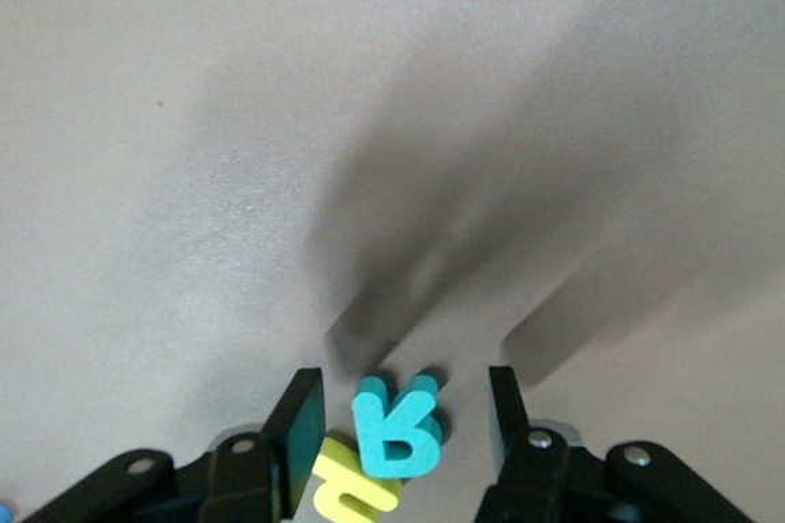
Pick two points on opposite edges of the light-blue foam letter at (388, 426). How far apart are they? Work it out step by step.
Actual span ≈ 2.5 cm
Edge pixels: (356, 429), (438, 424)
Apparent span = sqrt((438 - 356)^2 + (429 - 424)^2) = 82 px
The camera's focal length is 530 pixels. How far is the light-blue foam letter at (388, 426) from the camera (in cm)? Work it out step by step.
Depth = focal length * actual span / apparent span = 530 * 2.5 / 82 = 16.2 cm
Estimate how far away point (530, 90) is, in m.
0.134
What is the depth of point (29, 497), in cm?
19.1
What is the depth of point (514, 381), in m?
0.143
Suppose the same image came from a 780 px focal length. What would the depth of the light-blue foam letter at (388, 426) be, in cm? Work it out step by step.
Depth = focal length * actual span / apparent span = 780 * 2.5 / 82 = 23.8 cm
